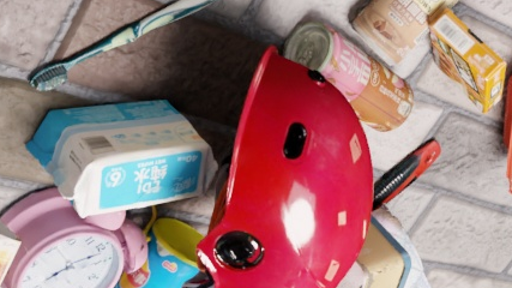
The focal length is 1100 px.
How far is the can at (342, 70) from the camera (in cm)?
103.7
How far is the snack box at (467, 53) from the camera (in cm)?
105.4
